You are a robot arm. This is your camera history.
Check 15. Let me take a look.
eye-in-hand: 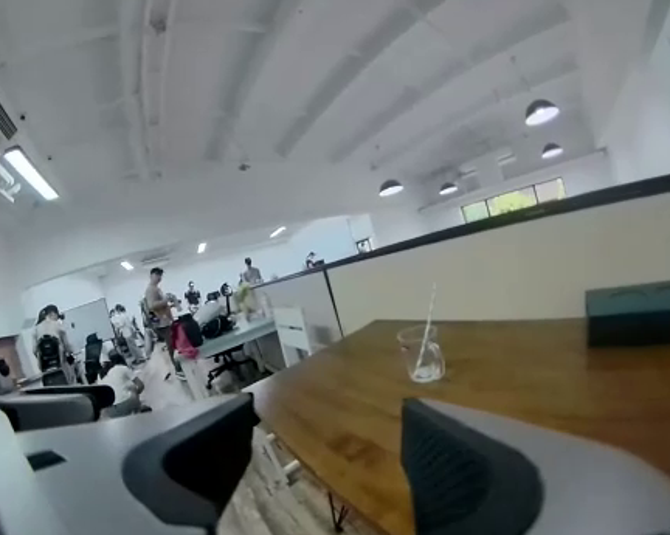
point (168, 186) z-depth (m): 3.5
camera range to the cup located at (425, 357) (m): 0.4
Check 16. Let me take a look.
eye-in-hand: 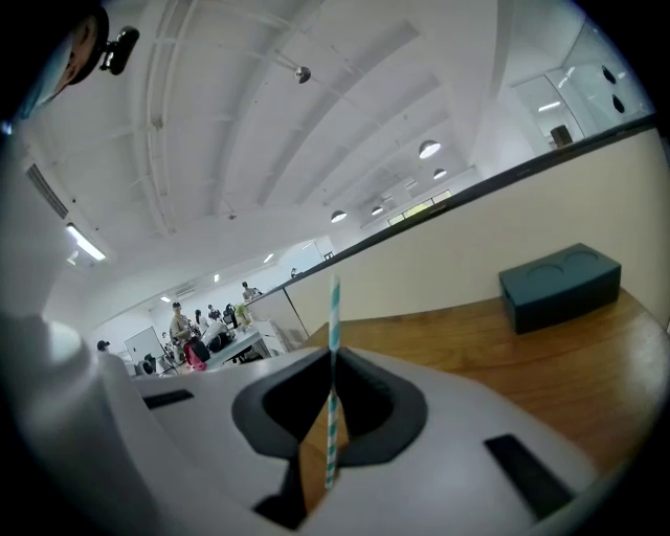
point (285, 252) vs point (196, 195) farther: point (285, 252)
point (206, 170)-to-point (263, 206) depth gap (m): 2.0
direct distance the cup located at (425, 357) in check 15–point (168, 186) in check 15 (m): 4.7
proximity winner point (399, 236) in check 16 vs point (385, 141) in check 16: point (399, 236) in check 16
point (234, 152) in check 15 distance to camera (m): 3.9
